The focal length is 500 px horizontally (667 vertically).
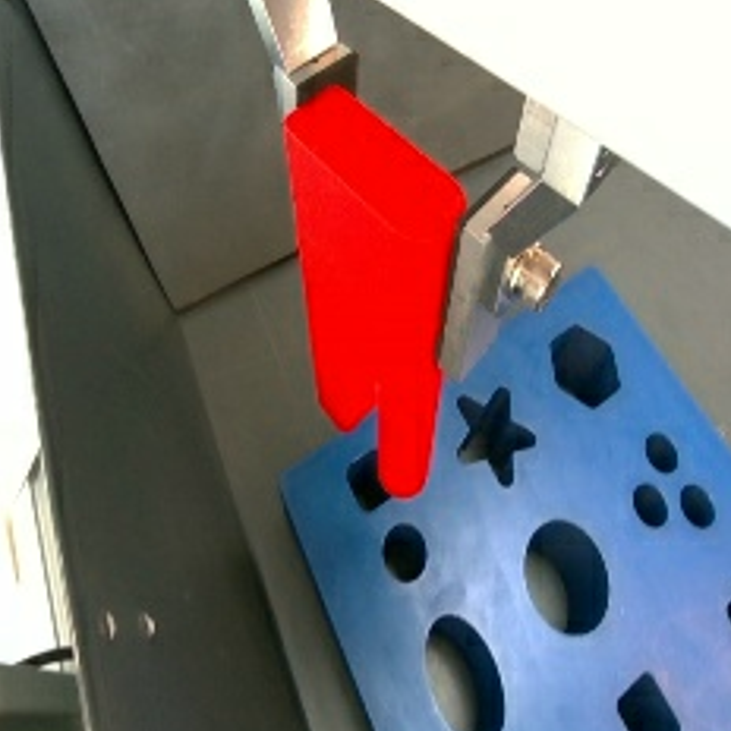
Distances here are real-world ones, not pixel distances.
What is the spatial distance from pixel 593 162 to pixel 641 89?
0.026 meters

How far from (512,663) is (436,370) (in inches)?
5.79

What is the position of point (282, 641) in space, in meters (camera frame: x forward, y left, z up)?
(0.276, 0.047, -0.117)

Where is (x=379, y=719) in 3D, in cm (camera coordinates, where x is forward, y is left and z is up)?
(22.0, -0.6, -12.0)

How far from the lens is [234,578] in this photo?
25.9cm

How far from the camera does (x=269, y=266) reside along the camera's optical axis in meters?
0.374

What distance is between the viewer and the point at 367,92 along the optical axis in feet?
1.211

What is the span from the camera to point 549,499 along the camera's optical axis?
264 mm

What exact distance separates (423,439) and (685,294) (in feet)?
1.063

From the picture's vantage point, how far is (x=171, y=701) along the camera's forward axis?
16.7 centimetres

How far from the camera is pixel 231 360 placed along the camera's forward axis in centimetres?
34.2

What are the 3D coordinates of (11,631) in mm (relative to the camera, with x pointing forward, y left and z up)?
(274, 202, -114)

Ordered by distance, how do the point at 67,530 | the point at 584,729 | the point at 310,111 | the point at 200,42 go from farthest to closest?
the point at 200,42 > the point at 584,729 > the point at 67,530 > the point at 310,111

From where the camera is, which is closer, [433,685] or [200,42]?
[433,685]

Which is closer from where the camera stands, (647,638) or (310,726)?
(647,638)

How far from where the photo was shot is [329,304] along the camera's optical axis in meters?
0.155

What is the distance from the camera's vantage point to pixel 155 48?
31.0 centimetres

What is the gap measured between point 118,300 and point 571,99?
0.250 meters

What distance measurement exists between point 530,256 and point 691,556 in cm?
21.8

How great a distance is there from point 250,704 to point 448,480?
0.127 meters

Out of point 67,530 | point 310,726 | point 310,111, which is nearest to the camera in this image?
point 310,111

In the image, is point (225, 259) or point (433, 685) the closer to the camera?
point (433, 685)

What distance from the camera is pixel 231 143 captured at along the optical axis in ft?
1.114
